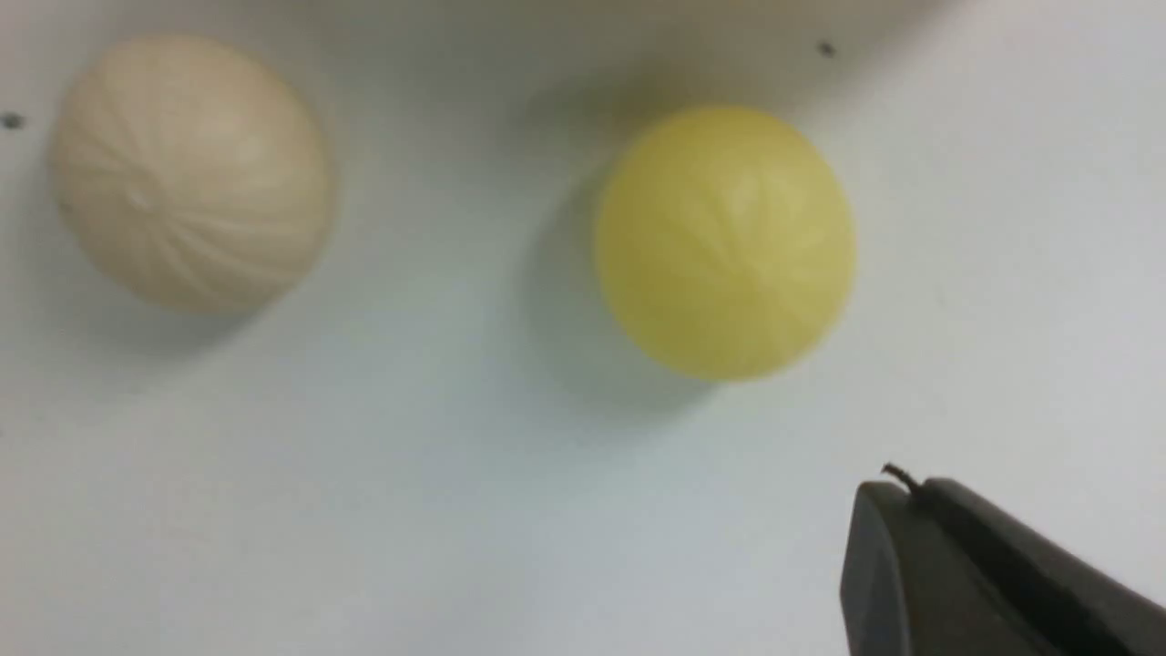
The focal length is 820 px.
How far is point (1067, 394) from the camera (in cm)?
21.2
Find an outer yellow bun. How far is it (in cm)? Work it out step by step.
Position in the image: (722, 226)
Endpoints: (641, 138), (806, 350)
Span in pixels = √((806 − 641)² + (350 − 138)²) = 269 px
True span ≈ 5.4 cm
Depth = focal length × true span ÷ span in pixels = 820 × 5.4 ÷ 269 = 16.5 cm
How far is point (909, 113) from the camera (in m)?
0.194
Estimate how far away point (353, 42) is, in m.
0.179
